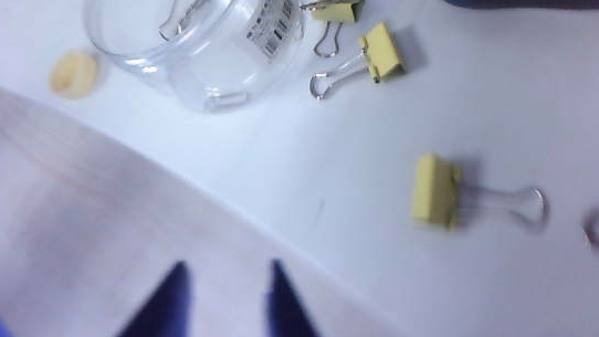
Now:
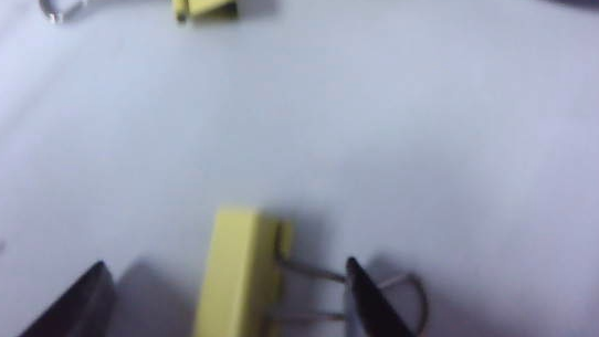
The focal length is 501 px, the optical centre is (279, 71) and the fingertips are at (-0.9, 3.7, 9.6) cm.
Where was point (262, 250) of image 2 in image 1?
[441, 175]
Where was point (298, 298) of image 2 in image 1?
[470, 202]
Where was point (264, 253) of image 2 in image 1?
[443, 177]
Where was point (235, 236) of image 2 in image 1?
[424, 168]
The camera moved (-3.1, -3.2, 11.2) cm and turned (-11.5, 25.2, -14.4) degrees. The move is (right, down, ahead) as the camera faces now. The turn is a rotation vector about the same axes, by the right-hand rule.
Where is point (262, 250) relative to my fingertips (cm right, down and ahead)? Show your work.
Match in image 1: (441, 175)
Lens distortion: small
Without the rotation = (441, 175) rotated by (11.5, -25.2, 14.4) degrees = (199, 78)
Disparity in y = 78 - 250 = -172 px
Pixels from centre = 78 - 71 = 7 px
Depth = (focal length * move down - pixels from centre * move ahead) / disparity = (501 * (-3.2) - 7 * 11.2) / (-172) = (-1603.2 - 78.4) / (-172) = -1681.6 / (-172) = 9.8 cm
Right of the camera = (x - centre x) * depth / focal length = (262 - 279) * 9.8 / 501 = -0.3 cm
Down from the camera = (y - centre y) * depth / focal length = (250 - 71) * 9.8 / 501 = 3.5 cm
From the fingertips = (right, down, depth) - fingertips = (-0.3, 3.5, 9.8) - (-0.9, 3.7, 9.6) = (0.6, -0.2, 0.2) cm
Between the fingers? yes
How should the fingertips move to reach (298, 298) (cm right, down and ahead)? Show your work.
Match in image 1: (470, 202)
Lens distortion: small
Without the rotation = (470, 202) rotated by (11.5, -25.2, 14.4) degrees = (217, 107)
Disparity in y = 107 - 298 = -191 px
Pixels from centre = 107 - 71 = 36 px
Depth = (focal length * move down - pixels from centre * move ahead) / disparity = (501 * (-3.2) - 36 * 11.2) / (-191) = (-1603.2 - 403.2) / (-191) = -2006.4 / (-191) = 10.5 cm
Right of the camera = (x - centre x) * depth / focal length = (298 - 279) * 10.5 / 501 = 0.4 cm
Down from the camera = (y - centre y) * depth / focal length = (298 - 71) * 10.5 / 501 = 4.8 cm
From the fingertips = (right, down, depth) - fingertips = (0.4, 4.8, 10.5) - (-0.9, 3.7, 9.6) = (1.3, 1.1, 0.9) cm
Between the fingers? maybe
